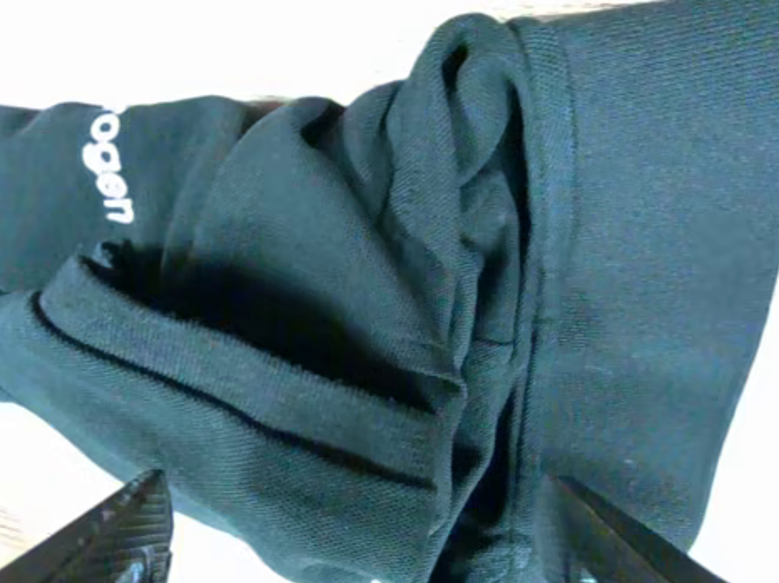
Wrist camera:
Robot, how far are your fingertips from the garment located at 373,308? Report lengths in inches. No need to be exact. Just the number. 2
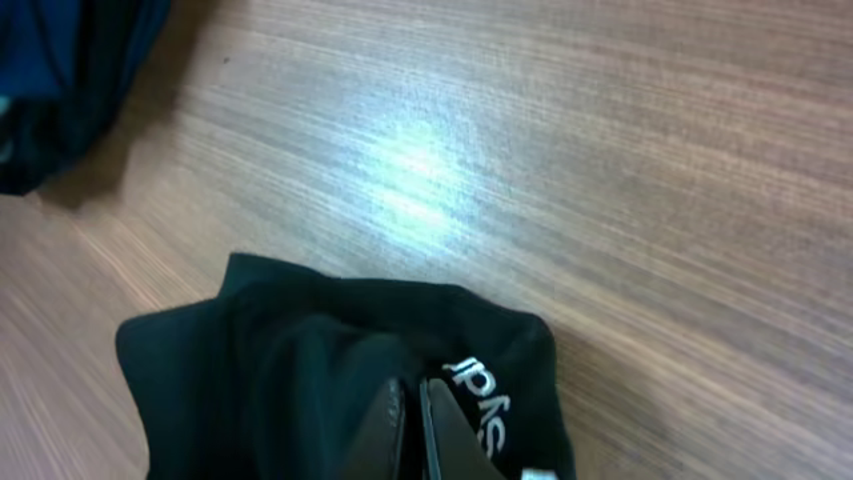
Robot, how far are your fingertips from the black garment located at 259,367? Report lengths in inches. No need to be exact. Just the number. 5
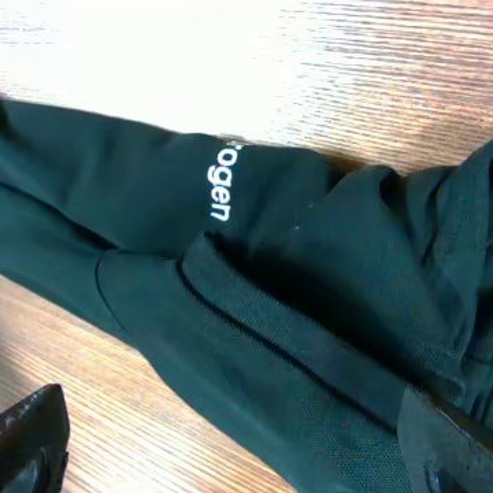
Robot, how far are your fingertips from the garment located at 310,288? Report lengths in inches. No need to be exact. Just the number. 3
